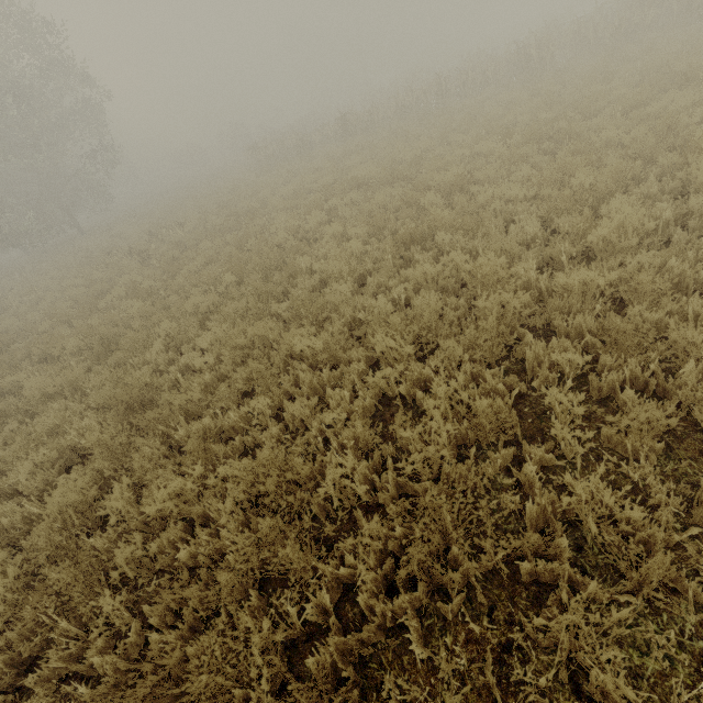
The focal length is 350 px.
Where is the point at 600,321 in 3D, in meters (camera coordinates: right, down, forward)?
(2.83, -0.34, 4.00)

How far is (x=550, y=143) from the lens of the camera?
938cm

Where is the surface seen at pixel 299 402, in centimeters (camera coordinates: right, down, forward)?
(-64, 63, 433)

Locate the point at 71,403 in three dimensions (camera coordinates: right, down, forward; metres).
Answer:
(-5.05, 0.94, 6.34)

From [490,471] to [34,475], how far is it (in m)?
5.94

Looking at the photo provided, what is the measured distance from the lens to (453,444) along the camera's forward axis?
3.46 metres

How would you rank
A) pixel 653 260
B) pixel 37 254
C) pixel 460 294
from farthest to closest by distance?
pixel 37 254
pixel 460 294
pixel 653 260

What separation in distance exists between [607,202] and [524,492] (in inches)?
219

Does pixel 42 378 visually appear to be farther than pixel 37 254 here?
No

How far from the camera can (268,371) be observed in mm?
4965

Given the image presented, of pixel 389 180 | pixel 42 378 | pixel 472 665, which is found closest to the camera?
pixel 472 665

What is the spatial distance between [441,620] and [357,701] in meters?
0.77

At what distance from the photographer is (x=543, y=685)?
2.10 metres

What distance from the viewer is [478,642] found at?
7.99 feet

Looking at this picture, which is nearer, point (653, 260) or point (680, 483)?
point (680, 483)

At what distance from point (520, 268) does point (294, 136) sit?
25.1 metres

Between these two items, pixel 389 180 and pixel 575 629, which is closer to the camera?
pixel 575 629

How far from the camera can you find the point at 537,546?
8.35 feet

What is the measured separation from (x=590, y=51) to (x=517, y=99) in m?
8.71

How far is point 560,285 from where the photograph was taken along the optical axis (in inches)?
183

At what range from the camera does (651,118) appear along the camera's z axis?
8.44 meters

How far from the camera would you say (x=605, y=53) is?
15.6 metres

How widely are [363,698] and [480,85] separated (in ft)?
85.8
